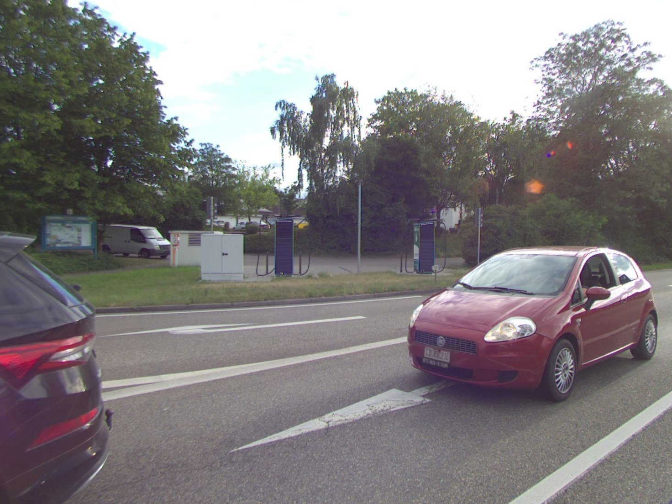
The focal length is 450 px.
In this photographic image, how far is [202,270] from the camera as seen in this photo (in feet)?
53.5

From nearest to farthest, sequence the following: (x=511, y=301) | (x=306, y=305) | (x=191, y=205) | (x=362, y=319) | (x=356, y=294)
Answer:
1. (x=511, y=301)
2. (x=362, y=319)
3. (x=306, y=305)
4. (x=356, y=294)
5. (x=191, y=205)

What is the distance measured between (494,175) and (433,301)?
53.7 metres

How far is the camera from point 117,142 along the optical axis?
2191 cm

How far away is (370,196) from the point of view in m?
37.1

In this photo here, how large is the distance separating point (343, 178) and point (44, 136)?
21.6 metres

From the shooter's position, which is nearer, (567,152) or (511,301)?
(511,301)

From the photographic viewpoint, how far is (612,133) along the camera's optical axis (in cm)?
3030

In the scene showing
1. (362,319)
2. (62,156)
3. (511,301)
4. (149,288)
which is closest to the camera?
(511,301)

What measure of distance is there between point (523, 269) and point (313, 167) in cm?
3036

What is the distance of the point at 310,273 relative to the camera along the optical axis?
1947 centimetres

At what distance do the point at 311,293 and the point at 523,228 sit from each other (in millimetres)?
17564

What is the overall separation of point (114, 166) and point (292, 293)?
17497 millimetres

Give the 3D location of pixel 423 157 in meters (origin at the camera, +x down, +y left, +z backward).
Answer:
(-7.58, -7.35, -37.61)

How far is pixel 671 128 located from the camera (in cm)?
3544

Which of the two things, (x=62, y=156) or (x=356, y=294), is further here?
(x=62, y=156)

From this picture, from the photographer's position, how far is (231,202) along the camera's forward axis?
4758 cm

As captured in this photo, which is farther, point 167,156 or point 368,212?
point 368,212

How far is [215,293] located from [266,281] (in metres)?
3.02

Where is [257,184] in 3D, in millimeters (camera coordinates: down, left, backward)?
(-10379, 12605, -72908)

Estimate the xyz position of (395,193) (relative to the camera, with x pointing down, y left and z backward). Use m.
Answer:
(-4.96, -5.25, -40.03)

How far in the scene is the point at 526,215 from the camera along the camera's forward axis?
26.0 meters

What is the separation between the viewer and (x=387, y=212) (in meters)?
36.0
